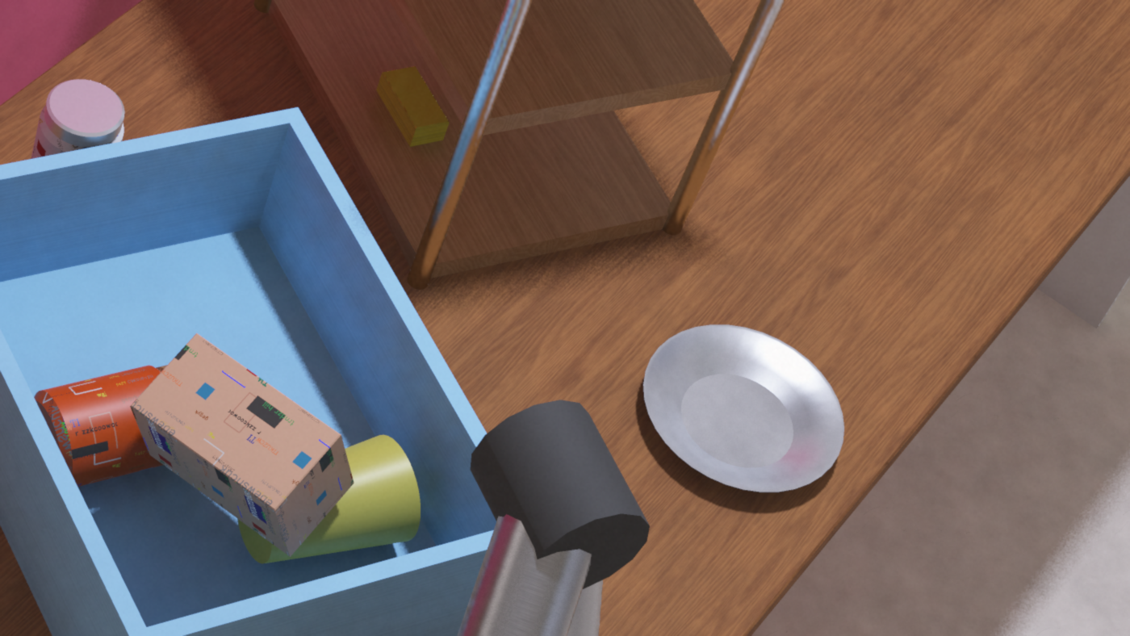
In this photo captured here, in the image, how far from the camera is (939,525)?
322.3 cm

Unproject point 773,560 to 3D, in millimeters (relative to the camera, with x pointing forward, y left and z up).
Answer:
(2240, -154, -179)

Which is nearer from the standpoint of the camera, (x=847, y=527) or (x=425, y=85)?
(x=425, y=85)

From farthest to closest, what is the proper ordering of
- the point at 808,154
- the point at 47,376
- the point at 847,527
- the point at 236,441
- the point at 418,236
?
the point at 847,527 → the point at 808,154 → the point at 418,236 → the point at 47,376 → the point at 236,441

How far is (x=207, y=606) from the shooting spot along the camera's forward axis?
2075mm

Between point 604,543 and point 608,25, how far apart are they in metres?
0.689

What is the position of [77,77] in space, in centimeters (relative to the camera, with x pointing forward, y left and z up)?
(236.1, 37.9, 18.7)

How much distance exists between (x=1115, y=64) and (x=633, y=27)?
0.604 meters

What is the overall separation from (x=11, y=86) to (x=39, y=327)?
0.357 meters

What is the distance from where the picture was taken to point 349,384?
2.228 m

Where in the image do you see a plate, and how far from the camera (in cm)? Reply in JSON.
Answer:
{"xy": [743, 407], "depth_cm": 232.3}

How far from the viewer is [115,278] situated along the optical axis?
88.11 inches

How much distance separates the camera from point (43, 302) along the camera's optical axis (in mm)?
2206

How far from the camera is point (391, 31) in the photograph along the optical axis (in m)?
2.462

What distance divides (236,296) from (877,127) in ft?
2.019

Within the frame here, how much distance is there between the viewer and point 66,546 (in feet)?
6.458

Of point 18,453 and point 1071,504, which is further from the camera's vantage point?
point 1071,504

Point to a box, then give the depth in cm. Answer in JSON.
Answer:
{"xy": [243, 444], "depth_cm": 199.5}

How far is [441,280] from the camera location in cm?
232.8
